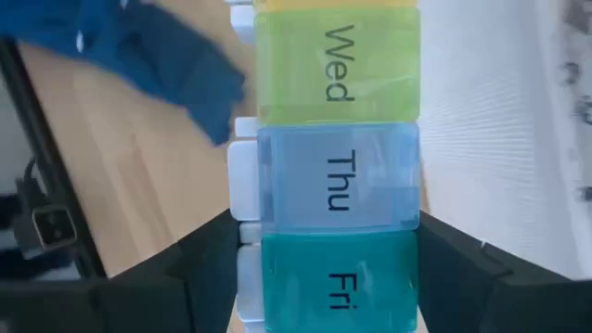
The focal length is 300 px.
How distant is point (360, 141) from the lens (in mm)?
83

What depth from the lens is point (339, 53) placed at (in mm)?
81

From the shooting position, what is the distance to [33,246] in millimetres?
313

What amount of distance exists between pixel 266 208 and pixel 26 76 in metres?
0.434

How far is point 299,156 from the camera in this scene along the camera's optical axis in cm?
8.4

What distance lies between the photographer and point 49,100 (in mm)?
363

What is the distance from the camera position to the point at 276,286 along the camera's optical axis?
88mm

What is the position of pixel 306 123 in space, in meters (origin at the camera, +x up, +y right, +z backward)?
(0.012, 0.003, -0.083)

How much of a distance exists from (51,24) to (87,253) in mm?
260

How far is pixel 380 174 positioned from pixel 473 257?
0.030 meters

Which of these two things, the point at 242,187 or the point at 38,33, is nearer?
the point at 242,187

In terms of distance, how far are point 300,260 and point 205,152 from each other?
30.0cm

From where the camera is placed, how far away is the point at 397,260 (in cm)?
8.5

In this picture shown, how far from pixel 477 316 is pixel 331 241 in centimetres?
3.8

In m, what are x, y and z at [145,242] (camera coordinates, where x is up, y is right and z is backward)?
(-0.093, -0.185, -0.367)

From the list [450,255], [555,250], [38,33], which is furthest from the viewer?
[38,33]

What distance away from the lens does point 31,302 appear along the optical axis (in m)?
0.033

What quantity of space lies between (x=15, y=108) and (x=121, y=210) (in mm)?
173

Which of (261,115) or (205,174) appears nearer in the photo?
(261,115)

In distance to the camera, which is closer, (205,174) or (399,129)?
(399,129)

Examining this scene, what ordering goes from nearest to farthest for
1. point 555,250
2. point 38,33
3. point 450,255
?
point 450,255 < point 555,250 < point 38,33

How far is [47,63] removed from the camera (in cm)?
36.3

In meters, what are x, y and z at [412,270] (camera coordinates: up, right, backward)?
(-0.030, 0.033, -0.085)
